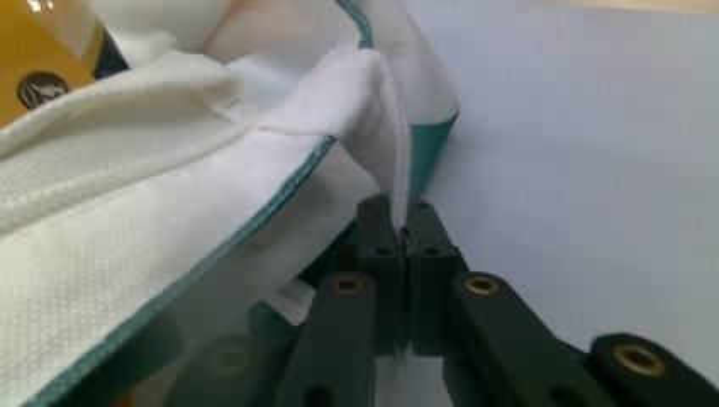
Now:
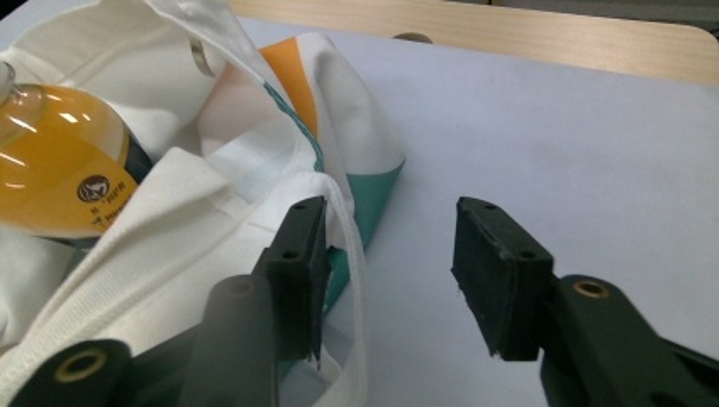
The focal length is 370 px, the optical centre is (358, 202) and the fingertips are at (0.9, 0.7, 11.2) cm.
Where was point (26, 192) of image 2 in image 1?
out of view
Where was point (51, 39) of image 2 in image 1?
out of view
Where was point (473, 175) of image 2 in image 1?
[541, 135]
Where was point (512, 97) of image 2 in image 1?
[586, 47]
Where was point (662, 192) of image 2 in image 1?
out of view
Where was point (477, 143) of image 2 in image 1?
[544, 98]
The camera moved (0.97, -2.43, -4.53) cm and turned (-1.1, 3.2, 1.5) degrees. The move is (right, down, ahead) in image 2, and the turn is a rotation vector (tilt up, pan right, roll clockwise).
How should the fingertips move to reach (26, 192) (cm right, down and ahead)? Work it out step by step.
In image 1: out of view, so can't triangulate
Depth ≈ 12.9 cm
Right of the camera = (x − centre x) × depth ÷ focal length = (26 − 358) × 12.9 ÷ 370 = -11.6 cm
Down from the camera = (y − centre y) × depth ÷ focal length = (192 − 202) × 12.9 ÷ 370 = -0.3 cm
From the fingertips = (right, down, depth) − fingertips = (-11.6, -0.3, 12.9) − (0.9, 0.7, 11.2) = (-12.5, -1.0, 1.7) cm
Between the fingers? no
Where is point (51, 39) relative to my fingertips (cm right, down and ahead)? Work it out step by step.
In image 1: out of view, so can't triangulate
Depth ≈ 18.2 cm
Right of the camera ≈ -15.3 cm
Down from the camera ≈ -8.1 cm
From the fingertips = (right, down, depth) − fingertips = (-15.3, -8.1, 18.2) − (0.9, 0.7, 11.2) = (-16.2, -8.8, 7.0) cm
Between the fingers? no
